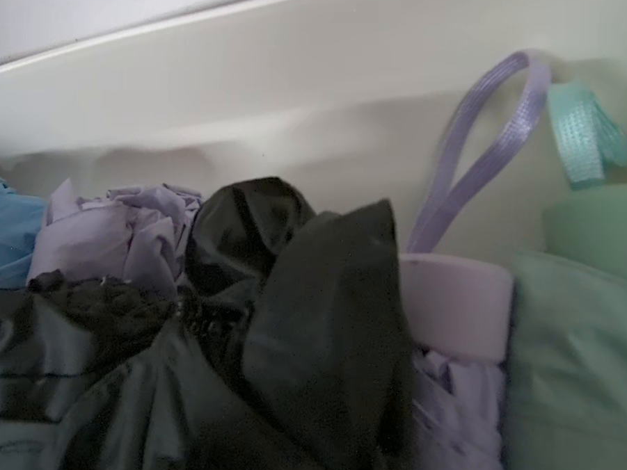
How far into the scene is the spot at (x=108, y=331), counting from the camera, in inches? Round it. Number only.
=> 5
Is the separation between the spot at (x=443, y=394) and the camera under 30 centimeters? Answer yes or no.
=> Yes
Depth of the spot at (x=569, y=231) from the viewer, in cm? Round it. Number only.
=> 13
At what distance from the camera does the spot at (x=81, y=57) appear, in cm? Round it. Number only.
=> 14
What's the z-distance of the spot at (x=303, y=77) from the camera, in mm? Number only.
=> 167
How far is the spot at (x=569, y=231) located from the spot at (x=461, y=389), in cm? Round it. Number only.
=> 5
